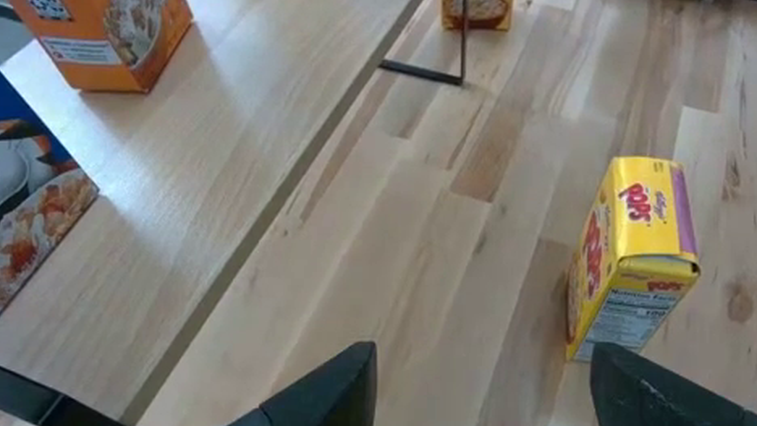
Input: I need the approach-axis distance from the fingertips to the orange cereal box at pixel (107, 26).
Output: About 6.9 inches
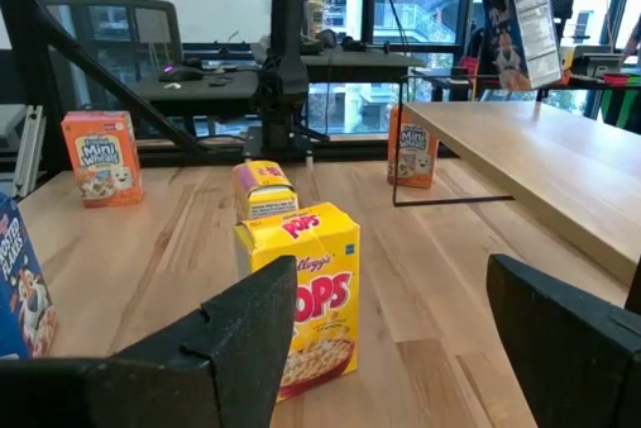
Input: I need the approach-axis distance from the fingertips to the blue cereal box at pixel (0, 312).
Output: About 4.9 inches
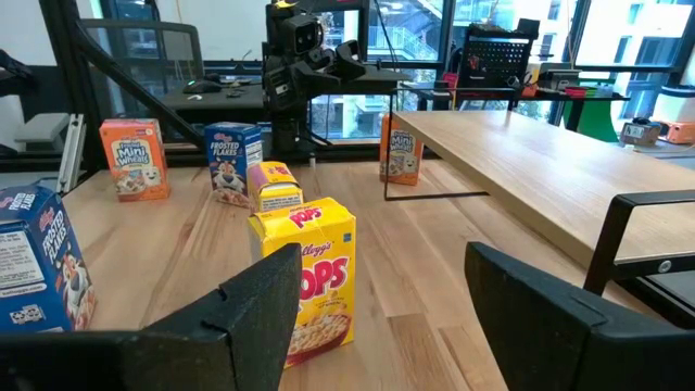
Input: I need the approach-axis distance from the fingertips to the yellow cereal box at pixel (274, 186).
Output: About 7.8 inches
